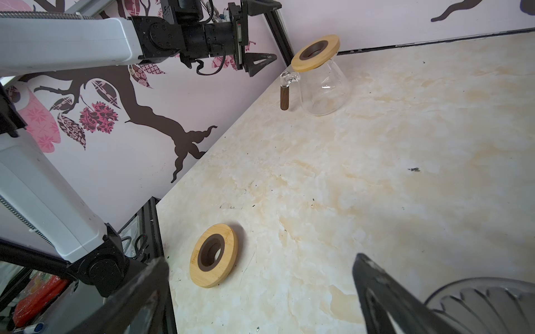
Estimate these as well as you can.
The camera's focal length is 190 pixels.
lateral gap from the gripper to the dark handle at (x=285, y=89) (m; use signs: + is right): 0.067
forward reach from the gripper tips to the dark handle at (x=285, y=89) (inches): 16.1
